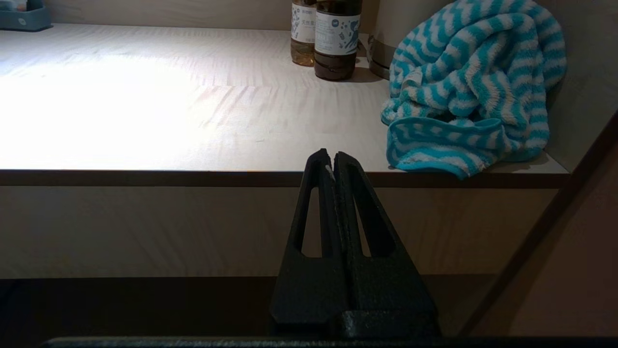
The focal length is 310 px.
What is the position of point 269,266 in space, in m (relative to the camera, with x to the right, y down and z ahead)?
(-0.048, 0.108, 0.376)

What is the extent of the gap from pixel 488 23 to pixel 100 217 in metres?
0.433

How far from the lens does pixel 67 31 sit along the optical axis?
2.084 ft

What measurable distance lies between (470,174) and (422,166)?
0.043 metres

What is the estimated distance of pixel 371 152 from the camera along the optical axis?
1.060 ft

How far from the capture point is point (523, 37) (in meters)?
0.294

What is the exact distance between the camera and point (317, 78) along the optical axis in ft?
1.572

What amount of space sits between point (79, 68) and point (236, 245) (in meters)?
0.382

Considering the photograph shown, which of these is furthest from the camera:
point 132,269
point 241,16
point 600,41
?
point 241,16

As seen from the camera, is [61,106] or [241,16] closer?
[61,106]

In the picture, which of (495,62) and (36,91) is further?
(36,91)

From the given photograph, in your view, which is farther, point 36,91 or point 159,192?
point 36,91

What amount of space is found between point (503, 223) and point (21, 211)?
0.506 m

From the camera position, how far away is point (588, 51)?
0.949 feet

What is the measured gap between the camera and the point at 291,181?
0.300 meters

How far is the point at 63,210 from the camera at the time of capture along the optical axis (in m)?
0.307

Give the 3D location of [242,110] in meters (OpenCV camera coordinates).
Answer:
(-0.082, -0.080, 0.385)

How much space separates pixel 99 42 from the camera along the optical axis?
584 millimetres

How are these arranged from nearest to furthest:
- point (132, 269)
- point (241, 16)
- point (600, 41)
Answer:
point (600, 41) < point (132, 269) < point (241, 16)

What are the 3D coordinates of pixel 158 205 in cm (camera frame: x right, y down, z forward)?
(-15.0, 2.9, 31.0)

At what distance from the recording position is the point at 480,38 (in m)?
0.308

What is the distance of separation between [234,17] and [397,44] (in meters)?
0.405

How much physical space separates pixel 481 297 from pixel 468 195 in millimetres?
226
